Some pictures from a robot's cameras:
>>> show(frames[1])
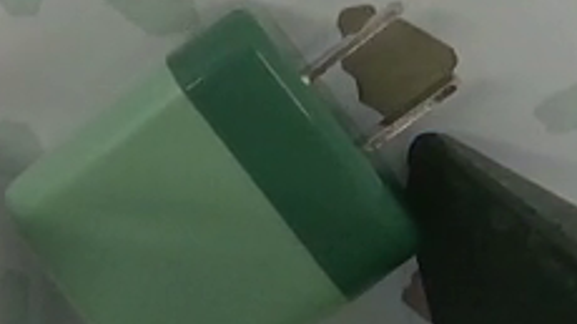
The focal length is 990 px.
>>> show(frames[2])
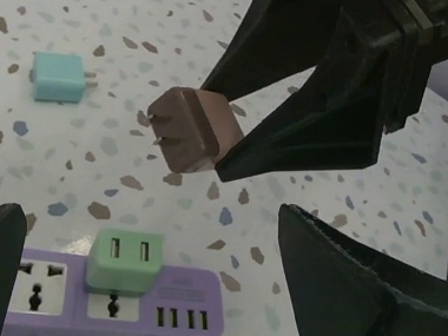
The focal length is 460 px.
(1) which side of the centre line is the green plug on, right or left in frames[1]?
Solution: left
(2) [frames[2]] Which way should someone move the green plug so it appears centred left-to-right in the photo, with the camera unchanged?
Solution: right
